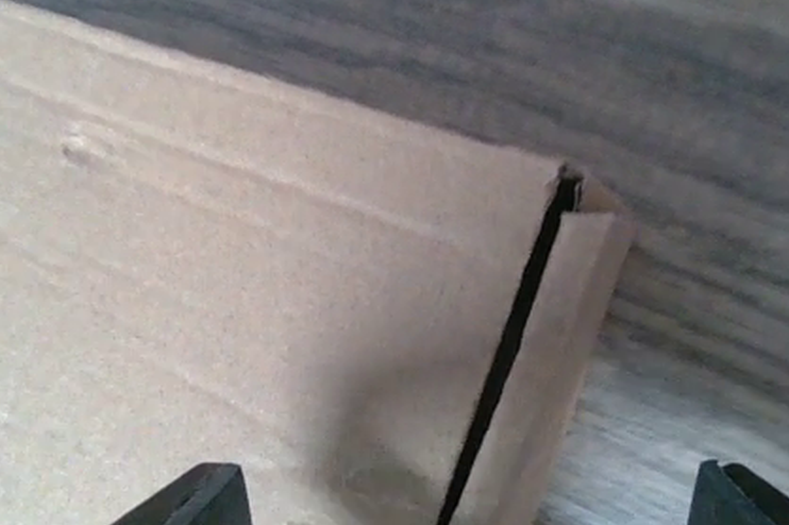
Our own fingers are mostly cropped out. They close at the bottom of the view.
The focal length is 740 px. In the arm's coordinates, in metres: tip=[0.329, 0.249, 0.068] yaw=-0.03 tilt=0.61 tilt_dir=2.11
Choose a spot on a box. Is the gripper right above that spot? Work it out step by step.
Box: pixel (144, 261)
Going straight down, the gripper lands at: (471, 506)
Offset right in the image ≈ -0.056 m
Offset up in the image ≈ 0.032 m
Image right, in the arm's axes = (cos(yaw), sin(yaw)) = (cos(-0.03), sin(-0.03)) = (1.000, -0.030)
Image up, in the arm's axes = (-sin(yaw), cos(yaw)) = (0.030, 1.000)
Move = offset right × image right + offset up × image up = -0.056 × (1.000, -0.030) + 0.032 × (0.030, 1.000) = (-0.055, 0.034) m
Goal = tip + move = (0.329, 0.249) + (-0.055, 0.034) = (0.274, 0.283) m
Distance to move = √((-0.055)² + 0.034²) = 0.065 m
Lined up (within 0.02 m)? 0.065 ≥ 0.02, so no
